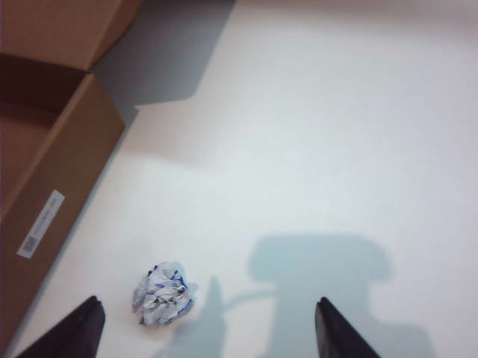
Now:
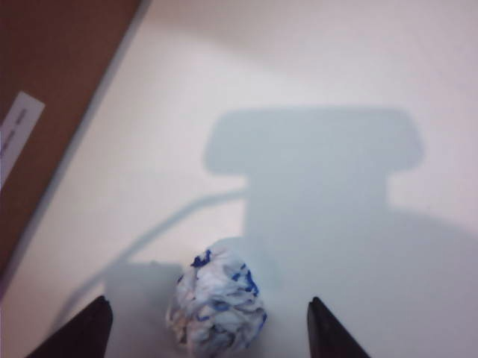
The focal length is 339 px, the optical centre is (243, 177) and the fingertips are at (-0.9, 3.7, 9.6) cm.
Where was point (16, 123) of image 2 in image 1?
[50, 206]
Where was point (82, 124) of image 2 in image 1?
[82, 210]
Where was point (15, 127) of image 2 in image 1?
[49, 209]
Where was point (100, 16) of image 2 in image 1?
[94, 150]
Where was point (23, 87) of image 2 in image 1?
[55, 187]
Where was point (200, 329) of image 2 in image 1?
[149, 301]
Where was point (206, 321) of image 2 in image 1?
[152, 296]
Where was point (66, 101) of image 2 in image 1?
[75, 195]
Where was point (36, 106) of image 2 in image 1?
[60, 197]
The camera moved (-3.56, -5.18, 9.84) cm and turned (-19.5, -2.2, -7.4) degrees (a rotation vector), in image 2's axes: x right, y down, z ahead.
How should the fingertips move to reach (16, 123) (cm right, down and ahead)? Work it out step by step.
Match in image 1: (50, 206)
Lens distortion: small
Corrected for the turn = (50, 206) rotated by (19.5, 2.2, 7.4) degrees = (65, 64)
Parallax in y = 64 − 123 = -59 px
Pixels from centre = 64 − 177 = -113 px
Depth = (focal length × move down − pixels from centre × move ahead) ÷ parallax = (339 × (-5.18) − (-113) × 9.84) ÷ (-59) = (-1756.02 − (-1111.92)) ÷ (-59) = -644.1 ÷ (-59) = 10.9 cm
Right of the camera = (x − centre x) × depth ÷ focal length = (16 − 243) × 10.9 ÷ 339 = -7.3 cm
Down from the camera = (y − centre y) × depth ÷ focal length = (123 − 177) × 10.9 ÷ 339 = -1.7 cm
From the fingertips = (right, down, depth) − fingertips = (-7.3, -1.7, 10.9) − (-0.9, 3.7, 9.6) = (-6.4, -5.4, 1.3) cm
Would closing now pinch that exact spot? no
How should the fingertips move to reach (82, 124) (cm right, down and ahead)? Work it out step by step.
Match in image 1: (82, 210)
Lens distortion: small
Corrected for the turn = (82, 210) rotated by (19.5, 2.2, 7.4) degrees = (97, 73)
Parallax in y = 73 − 124 = -51 px
Pixels from centre = 73 − 177 = -104 px
Depth = (focal length × move down − pixels from centre × move ahead) ÷ parallax = (339 × (-5.18) − (-104) × 9.84) ÷ (-51) = (-1756.02 − (-1023.36)) ÷ (-51) = -732.66 ÷ (-51) = 14.4 cm
Right of the camera = (x − centre x) × depth ÷ focal length = (82 − 243) × 14.4 ÷ 339 = -6.8 cm
Down from the camera = (y − centre y) × depth ÷ focal length = (124 − 177) × 14.4 ÷ 339 = -2.3 cm
From the fingertips = (right, down, depth) − fingertips = (-6.8, -2.3, 14.4) − (-0.9, 3.7, 9.6) = (-5.9, -6.0, 4.8) cm
Would closing now pinch that exact spot? no
